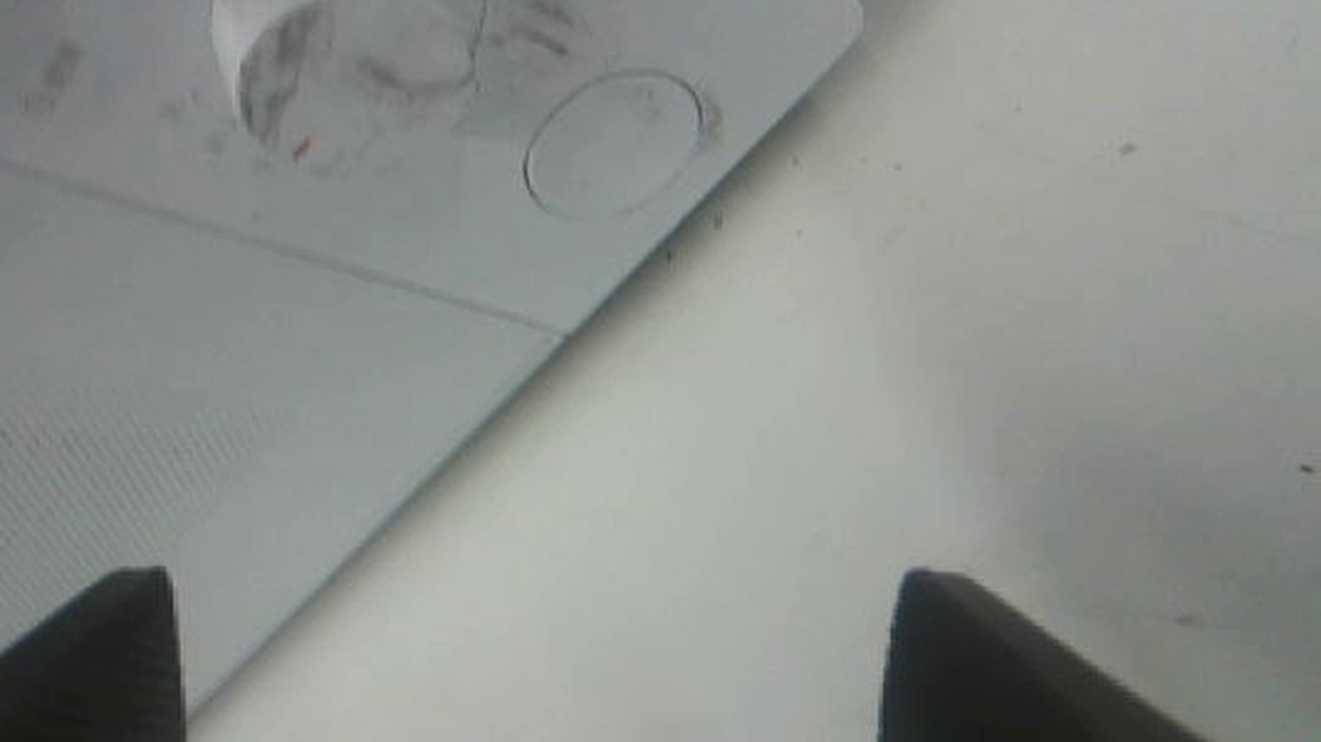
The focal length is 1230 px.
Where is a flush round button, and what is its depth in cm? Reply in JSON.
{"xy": [619, 139], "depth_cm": 23.1}
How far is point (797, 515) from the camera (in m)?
0.239
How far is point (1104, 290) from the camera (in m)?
0.206
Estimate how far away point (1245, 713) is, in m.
0.177
